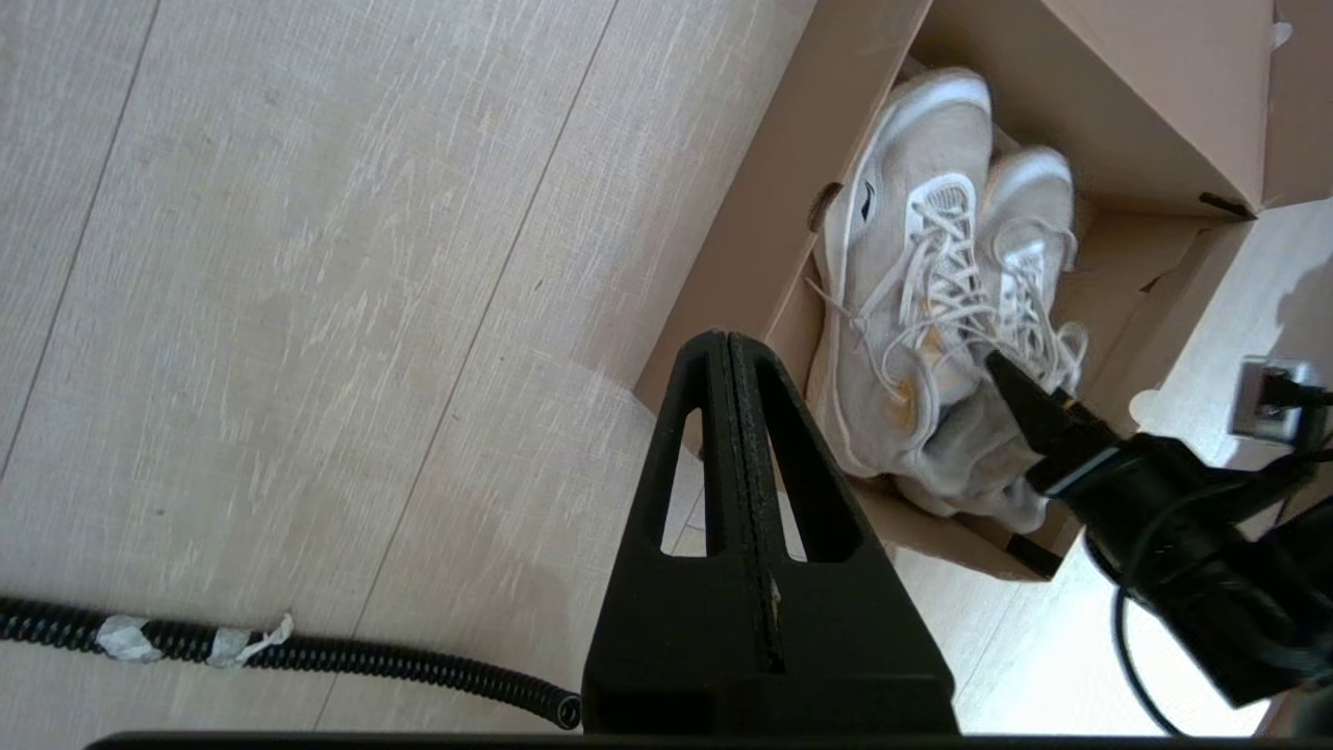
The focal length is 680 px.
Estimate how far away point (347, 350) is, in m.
0.422
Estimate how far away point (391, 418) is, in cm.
44.2
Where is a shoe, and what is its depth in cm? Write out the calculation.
Position in the image: (896, 368)
Edge pixels: (889, 472), (913, 78)
Size in the image = √((913 − 889)² + (472 − 78)²) = 395 px
Physical size ≈ 27.0 cm
Depth = focal length × physical size ÷ size in the image = 680 × 27.0 ÷ 395 = 46.5 cm
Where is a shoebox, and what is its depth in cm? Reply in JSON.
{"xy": [1182, 110], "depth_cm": 47.5}
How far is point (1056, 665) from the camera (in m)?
0.786
